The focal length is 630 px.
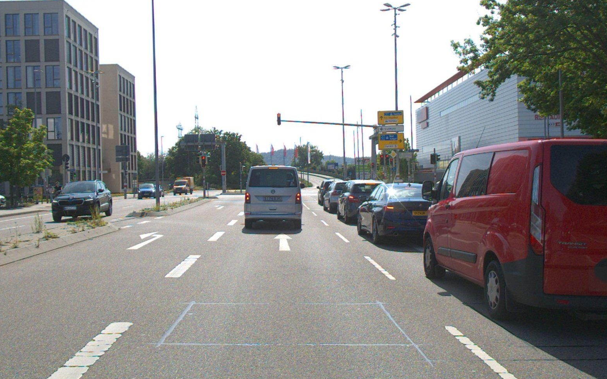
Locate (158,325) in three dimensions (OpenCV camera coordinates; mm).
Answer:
(-1547, 1390, 6678)

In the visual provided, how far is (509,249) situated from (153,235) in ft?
39.2

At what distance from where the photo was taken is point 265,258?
40.3 ft

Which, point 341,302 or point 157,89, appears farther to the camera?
point 157,89

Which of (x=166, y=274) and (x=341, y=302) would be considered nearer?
(x=341, y=302)

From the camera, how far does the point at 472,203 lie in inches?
317

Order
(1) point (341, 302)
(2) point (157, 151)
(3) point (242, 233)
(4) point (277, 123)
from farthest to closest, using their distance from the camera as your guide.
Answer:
1. (4) point (277, 123)
2. (2) point (157, 151)
3. (3) point (242, 233)
4. (1) point (341, 302)

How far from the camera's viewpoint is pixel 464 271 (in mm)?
8567

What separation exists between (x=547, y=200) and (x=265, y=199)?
1317cm

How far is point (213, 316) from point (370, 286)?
2895 millimetres

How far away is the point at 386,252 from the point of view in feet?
44.4

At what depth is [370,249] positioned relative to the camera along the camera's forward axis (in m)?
14.0

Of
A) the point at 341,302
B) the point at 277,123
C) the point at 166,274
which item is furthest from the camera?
the point at 277,123

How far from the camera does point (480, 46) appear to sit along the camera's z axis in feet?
88.3

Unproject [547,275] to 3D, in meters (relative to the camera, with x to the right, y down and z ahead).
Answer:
(2.53, 0.85, 6.63)

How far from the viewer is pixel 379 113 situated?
159 feet

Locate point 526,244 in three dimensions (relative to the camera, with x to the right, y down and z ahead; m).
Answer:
(2.35, 0.56, 6.74)

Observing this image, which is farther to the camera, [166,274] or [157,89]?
[157,89]

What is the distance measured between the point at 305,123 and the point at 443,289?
131 feet

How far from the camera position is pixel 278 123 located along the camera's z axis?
48.0 metres

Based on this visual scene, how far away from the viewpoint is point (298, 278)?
388 inches

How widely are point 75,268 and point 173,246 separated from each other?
388 cm

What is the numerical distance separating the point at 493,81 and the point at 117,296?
874 inches
